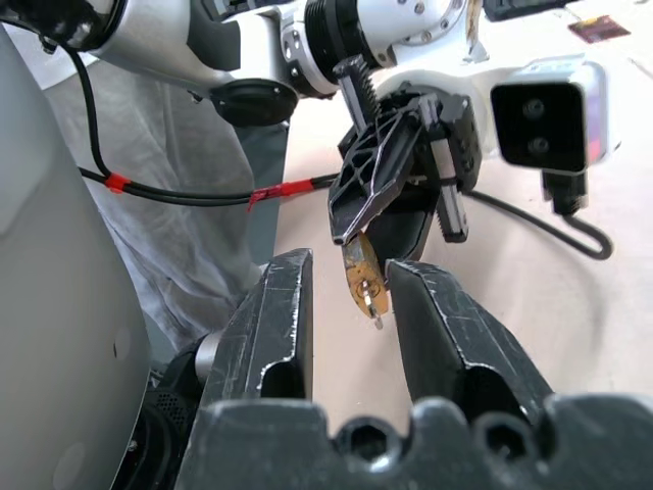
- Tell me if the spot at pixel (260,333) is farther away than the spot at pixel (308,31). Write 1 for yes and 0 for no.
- 0
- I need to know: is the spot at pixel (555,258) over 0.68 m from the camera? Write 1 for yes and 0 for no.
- 0
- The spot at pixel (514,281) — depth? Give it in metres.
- 0.282 m.
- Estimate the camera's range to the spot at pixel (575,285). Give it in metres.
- 0.270 m.
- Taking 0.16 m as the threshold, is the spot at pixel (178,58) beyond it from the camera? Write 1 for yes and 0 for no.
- 1
